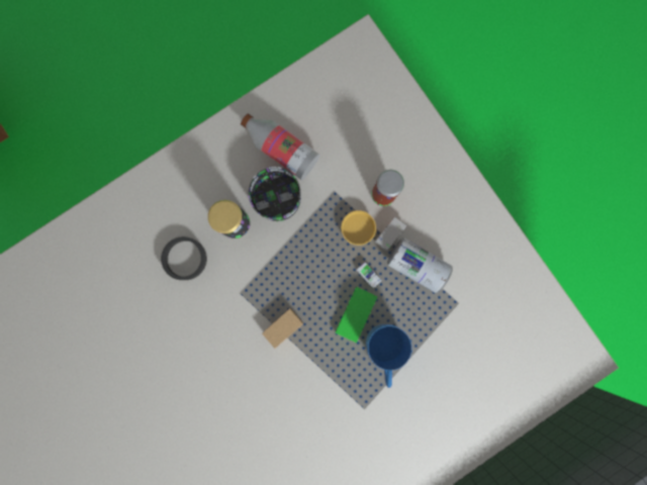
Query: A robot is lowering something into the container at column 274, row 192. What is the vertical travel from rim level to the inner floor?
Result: 63 millimeters
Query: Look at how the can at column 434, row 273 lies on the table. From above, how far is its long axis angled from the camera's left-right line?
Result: 30°
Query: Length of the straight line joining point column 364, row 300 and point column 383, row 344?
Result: 102 millimeters
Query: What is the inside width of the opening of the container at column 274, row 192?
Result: 103 millimeters
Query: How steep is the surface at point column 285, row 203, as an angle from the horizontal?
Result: 0°
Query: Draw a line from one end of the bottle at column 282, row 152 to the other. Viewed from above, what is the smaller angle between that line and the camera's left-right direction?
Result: 37°
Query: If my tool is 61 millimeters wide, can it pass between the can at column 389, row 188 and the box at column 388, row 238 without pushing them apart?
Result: no
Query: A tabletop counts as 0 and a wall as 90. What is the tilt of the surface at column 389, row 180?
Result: 0°
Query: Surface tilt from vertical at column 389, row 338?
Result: 90°
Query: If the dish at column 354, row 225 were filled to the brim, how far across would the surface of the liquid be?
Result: 69 millimeters
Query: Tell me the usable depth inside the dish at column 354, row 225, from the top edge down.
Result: 23 millimeters
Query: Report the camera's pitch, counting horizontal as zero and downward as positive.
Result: 85°
